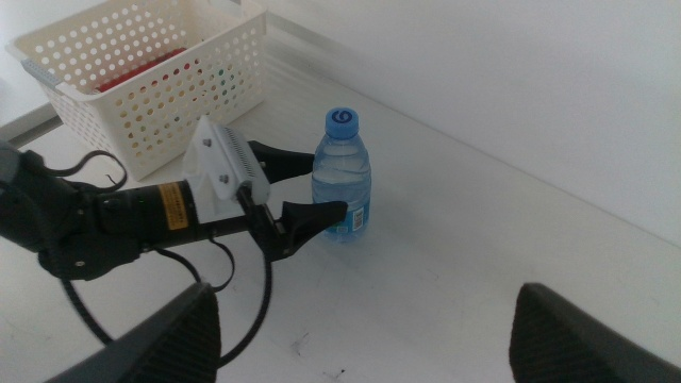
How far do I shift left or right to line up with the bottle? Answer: Left: 0.5 centimeters
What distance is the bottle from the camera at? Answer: About 47.3 centimeters
